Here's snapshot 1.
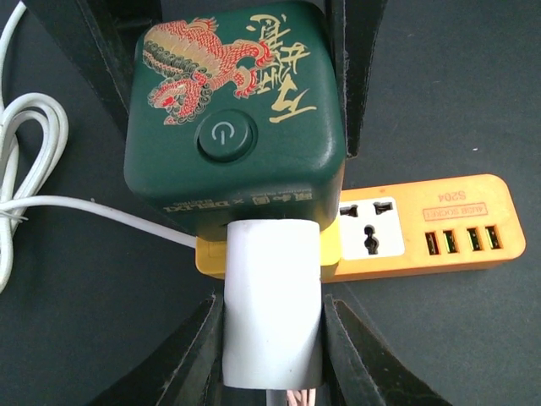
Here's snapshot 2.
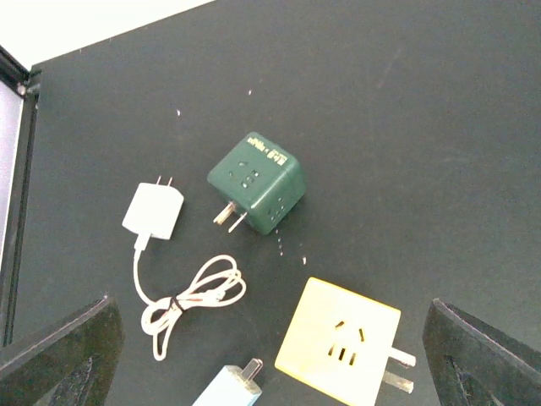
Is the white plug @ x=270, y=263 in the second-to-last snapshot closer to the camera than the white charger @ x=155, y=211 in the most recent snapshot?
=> Yes.
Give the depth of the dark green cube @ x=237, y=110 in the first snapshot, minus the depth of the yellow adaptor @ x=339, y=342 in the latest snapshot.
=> -0.11 metres.
